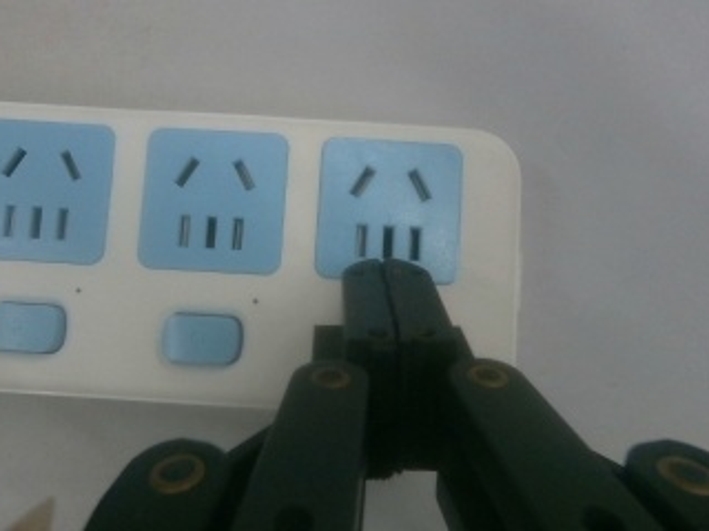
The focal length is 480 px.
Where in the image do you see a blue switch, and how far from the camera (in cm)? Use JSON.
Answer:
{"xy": [25, 328], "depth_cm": 10.9}

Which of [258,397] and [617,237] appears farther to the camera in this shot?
[617,237]

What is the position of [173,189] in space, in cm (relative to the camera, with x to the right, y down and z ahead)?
(-4.4, -1.8, 11.4)

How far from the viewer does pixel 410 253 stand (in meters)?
0.116

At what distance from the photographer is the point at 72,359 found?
11.0 centimetres

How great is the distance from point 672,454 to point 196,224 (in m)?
0.099

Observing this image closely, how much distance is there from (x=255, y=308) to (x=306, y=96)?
0.073 metres

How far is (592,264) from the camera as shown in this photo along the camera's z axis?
0.488ft

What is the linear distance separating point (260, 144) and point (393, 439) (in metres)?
0.075

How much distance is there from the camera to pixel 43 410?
137 mm

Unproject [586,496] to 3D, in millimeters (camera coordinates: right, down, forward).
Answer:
(24, 24, 51)

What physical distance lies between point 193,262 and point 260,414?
0.053m

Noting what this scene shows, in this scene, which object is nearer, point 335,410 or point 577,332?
point 335,410

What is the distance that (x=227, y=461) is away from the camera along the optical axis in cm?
5.9

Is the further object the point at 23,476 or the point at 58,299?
the point at 23,476

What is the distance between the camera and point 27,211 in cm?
11.2

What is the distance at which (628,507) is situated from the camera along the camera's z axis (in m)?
0.050

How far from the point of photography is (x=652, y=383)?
14.7 centimetres
